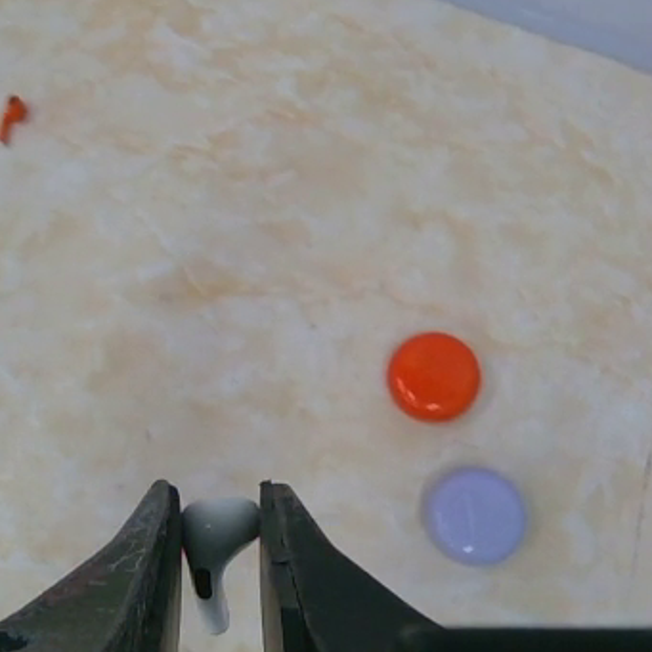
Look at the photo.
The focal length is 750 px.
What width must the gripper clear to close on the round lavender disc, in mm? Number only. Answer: 50
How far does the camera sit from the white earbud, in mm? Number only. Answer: 144
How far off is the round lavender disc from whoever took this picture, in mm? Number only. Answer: 371
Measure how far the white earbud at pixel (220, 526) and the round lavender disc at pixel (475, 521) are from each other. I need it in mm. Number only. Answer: 258
